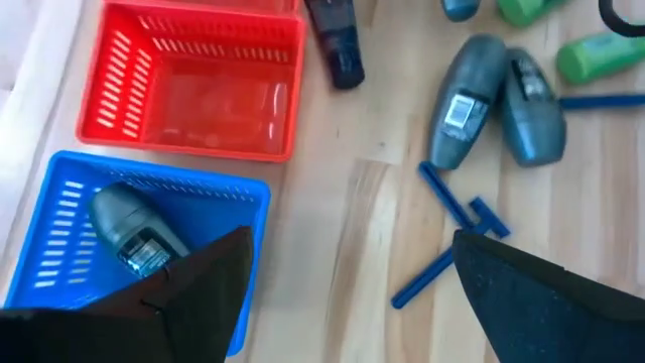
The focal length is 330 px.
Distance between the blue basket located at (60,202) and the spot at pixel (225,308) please 0.219 m
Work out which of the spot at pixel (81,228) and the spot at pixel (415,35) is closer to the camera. The spot at pixel (81,228)
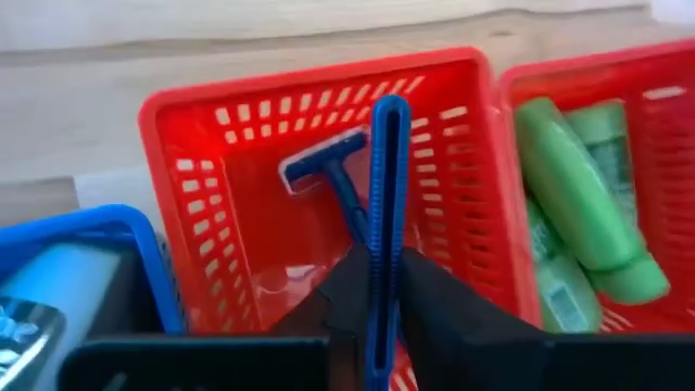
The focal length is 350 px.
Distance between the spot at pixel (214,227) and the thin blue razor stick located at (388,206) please 0.077 m
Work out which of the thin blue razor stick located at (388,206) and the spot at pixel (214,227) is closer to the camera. The thin blue razor stick located at (388,206)
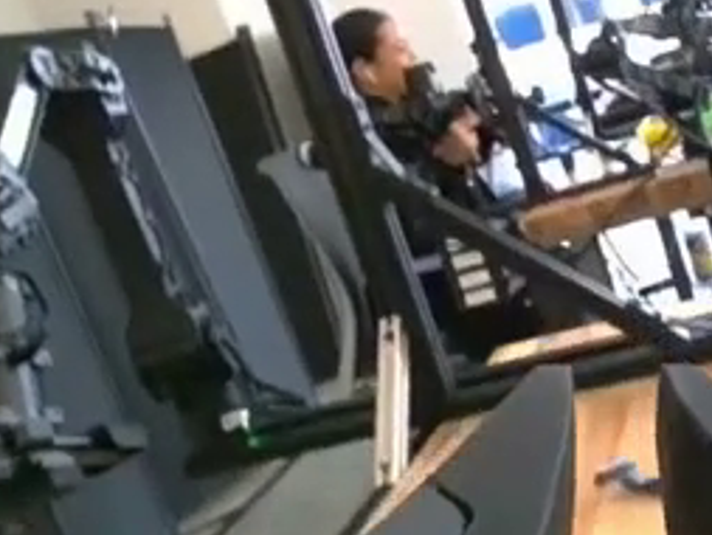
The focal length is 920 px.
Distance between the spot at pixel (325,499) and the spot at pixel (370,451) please 0.057 m
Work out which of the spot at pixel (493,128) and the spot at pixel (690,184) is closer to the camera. The spot at pixel (690,184)
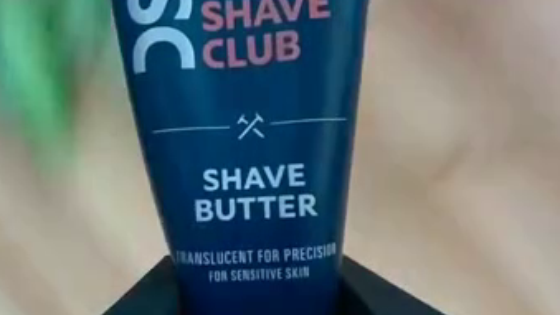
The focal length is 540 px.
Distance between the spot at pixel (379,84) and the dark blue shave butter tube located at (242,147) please 0.171 m
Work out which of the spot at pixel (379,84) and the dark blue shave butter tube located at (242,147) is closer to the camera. The dark blue shave butter tube located at (242,147)
